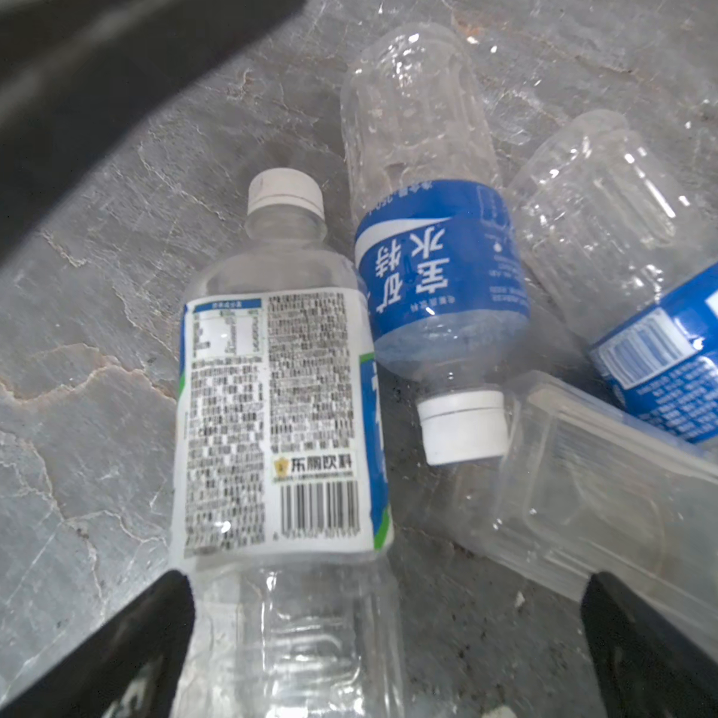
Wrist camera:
**Question:** If the photo is trimmed a little at a time from the bottom, which of the white cap at <461, 420> or the blue-labelled bottle at <437, 258> gets cut off first? Format: JSON
**Answer:** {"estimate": "the white cap"}

**Question:** In pixel coordinates where y counts downward from the top row, which of the white cap at <461, 420> or the blue-labelled bottle at <437, 258> has the smaller y value? Format: JSON
**Answer:** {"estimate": "the blue-labelled bottle"}

